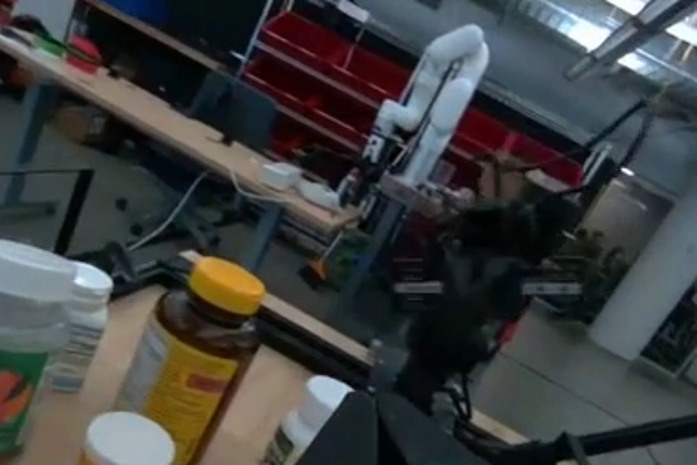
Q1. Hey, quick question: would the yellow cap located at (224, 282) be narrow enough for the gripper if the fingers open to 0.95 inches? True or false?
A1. False.

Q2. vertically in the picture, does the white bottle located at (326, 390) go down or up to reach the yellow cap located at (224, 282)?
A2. up

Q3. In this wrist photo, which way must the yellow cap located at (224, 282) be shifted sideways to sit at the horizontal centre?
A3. right

